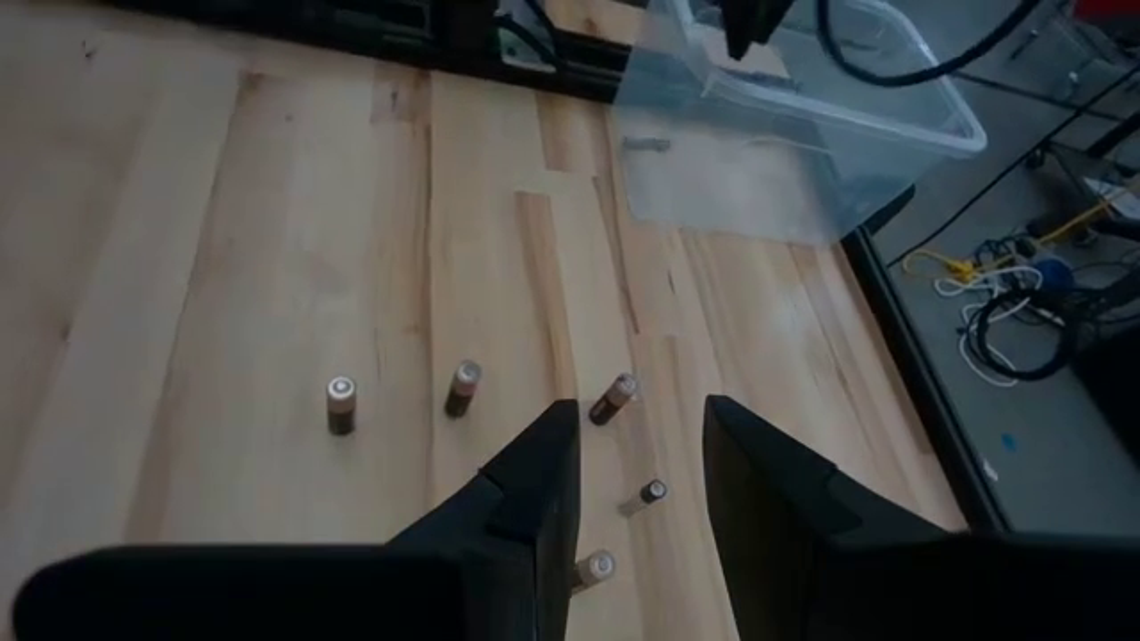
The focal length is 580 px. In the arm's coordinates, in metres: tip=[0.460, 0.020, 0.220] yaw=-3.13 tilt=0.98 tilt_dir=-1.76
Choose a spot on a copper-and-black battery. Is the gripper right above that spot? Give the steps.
Copper-and-black battery: pixel (618, 394)
Where the gripper would land: (466, 603)
Gap right in the image ≈ 0.071 m
Gap up in the image ≈ 0.108 m
Image right, in the arm's axes = (cos(yaw), sin(yaw)) = (cos(-3.13), sin(-3.13)) = (-1.000, -0.012)
Image up, in the arm's axes = (-sin(yaw), cos(yaw)) = (0.012, -1.000)
Move = gap right × image right + gap up × image up = 0.071 × (-1.000, -0.012) + 0.108 × (0.012, -1.000) = (-0.070, -0.109) m
Goal = tip + move = (0.460, 0.020) + (-0.070, -0.109) = (0.390, -0.089) m
Distance to move = √((-0.070)² + (-0.109)²) = 0.130 m
Lined up (within 0.02 m)? 0.130 ≥ 0.02, so no
